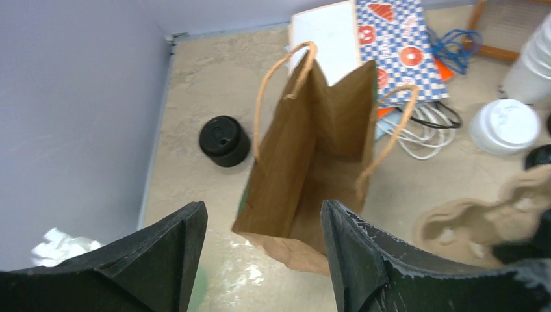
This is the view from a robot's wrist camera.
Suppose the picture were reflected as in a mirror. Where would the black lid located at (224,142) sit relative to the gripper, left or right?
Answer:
right
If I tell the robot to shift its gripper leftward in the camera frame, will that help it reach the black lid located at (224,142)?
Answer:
yes
